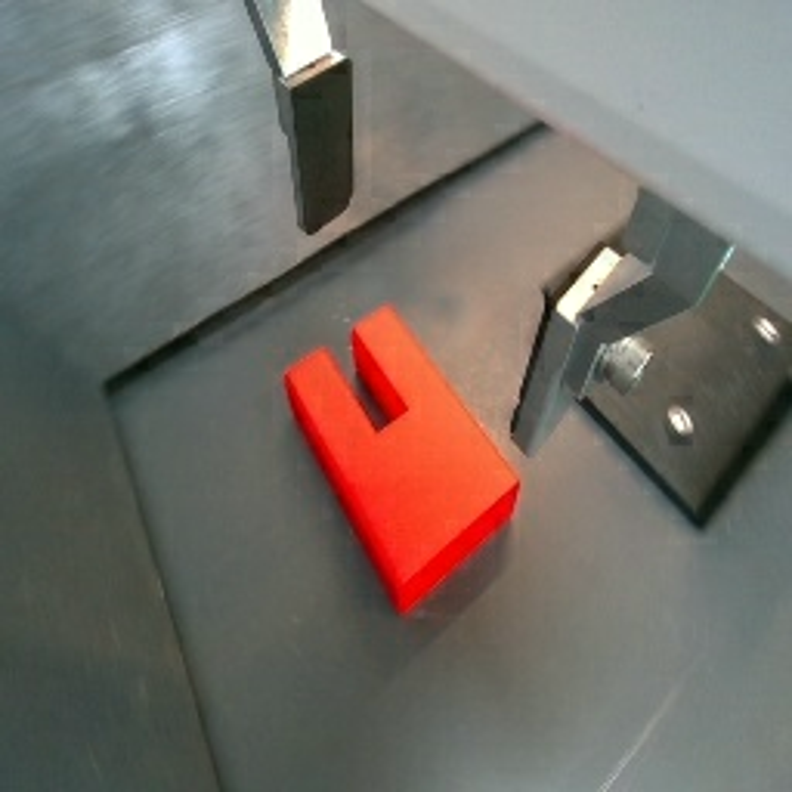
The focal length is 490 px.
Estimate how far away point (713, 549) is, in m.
0.210
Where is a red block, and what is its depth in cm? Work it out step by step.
Location: (422, 490)
Endpoints: (341, 493), (466, 412)
Size in pixels = sqrt((466 - 341)^2 + (493 - 412)^2) = 149 px
Physical size ≈ 6.3 cm
Distance = focal length * physical size / size in pixels = 490 * 6.3 / 149 = 20.7 cm
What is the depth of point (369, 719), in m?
0.184
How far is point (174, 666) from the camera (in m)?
0.185
